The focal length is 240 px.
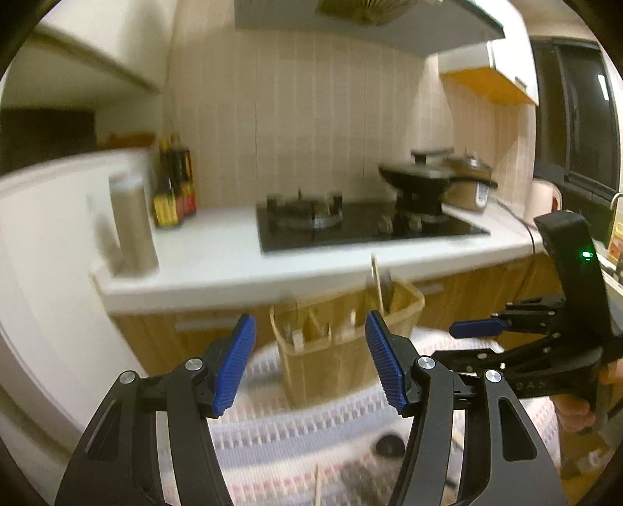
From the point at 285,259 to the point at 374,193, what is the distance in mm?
700

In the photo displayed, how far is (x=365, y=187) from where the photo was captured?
3.222 ft

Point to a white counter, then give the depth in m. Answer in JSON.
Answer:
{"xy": [218, 257], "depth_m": 0.454}

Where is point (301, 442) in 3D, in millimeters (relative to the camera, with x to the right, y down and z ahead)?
(-13, 236, 239)

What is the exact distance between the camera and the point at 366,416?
10.61 inches

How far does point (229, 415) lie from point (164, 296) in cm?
22.3

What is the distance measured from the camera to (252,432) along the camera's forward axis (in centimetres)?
24.7

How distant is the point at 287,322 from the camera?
0.281m

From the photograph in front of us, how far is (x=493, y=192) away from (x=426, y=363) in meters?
1.595

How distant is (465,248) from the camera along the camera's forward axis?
521 mm

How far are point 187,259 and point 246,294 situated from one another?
16.3 centimetres

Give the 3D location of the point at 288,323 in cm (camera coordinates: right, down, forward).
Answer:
(-2.9, 8.0, 28.2)

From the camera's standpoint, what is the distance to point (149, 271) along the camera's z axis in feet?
1.227

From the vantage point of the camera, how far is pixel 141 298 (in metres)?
0.342

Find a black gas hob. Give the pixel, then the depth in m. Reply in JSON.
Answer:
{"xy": [351, 222], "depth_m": 0.653}

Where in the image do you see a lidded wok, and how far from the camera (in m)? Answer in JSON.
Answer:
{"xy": [421, 177], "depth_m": 0.639}

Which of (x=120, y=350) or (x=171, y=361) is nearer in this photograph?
(x=120, y=350)

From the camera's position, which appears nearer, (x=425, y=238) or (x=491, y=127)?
(x=425, y=238)

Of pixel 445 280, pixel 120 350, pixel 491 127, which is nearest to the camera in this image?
pixel 120 350

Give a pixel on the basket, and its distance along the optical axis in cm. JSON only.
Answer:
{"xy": [343, 343], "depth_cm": 23.2}

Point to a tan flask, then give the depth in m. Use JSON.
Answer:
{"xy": [132, 226], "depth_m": 0.330}

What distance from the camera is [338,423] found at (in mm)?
262

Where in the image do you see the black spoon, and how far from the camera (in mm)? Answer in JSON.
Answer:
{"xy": [388, 446], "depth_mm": 224}
